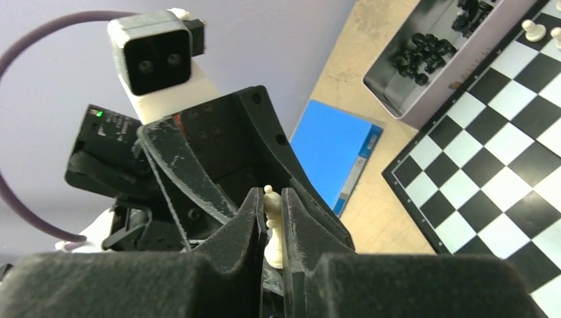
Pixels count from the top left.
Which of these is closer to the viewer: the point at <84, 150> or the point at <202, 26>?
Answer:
point at <202, 26>
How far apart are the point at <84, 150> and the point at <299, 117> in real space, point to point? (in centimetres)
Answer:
51.7
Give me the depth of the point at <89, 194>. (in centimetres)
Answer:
62.1
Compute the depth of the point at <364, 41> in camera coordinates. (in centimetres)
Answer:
58.0
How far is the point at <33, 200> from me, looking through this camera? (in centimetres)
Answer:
60.0
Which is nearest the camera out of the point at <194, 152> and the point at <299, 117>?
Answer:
point at <194, 152>
